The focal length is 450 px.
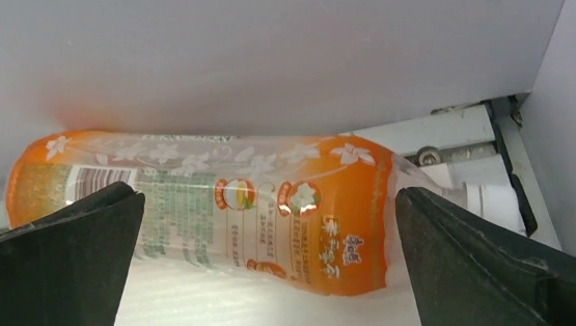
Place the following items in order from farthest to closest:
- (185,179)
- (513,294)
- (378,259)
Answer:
(185,179) → (378,259) → (513,294)

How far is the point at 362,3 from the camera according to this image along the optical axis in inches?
6.58

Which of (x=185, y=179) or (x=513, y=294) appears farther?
(x=185, y=179)

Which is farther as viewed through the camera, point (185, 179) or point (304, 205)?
point (185, 179)

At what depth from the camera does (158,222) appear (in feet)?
0.59

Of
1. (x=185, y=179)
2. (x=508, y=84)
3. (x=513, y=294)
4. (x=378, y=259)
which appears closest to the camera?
(x=513, y=294)

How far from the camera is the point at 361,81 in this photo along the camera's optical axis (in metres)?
0.21

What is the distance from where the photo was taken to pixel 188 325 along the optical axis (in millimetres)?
222

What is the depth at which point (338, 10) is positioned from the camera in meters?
0.17

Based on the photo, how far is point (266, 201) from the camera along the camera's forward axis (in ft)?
0.55

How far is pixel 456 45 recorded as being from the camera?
0.19 meters

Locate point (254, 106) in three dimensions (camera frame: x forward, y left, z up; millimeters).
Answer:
(220, 17, 28)

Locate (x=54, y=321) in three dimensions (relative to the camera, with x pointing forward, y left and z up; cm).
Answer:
(9.3, 4.9, -3.3)

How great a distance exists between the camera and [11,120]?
0.22 metres

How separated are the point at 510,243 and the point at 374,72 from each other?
4.86 inches

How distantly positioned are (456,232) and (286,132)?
14.7 centimetres

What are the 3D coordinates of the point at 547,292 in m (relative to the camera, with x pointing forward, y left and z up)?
(0.071, -0.040, -0.020)

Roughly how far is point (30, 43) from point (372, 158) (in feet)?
0.46

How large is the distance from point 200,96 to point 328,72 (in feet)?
0.20

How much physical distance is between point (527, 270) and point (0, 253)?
0.315ft

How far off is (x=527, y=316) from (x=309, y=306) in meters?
0.14

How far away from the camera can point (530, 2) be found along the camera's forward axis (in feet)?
0.56
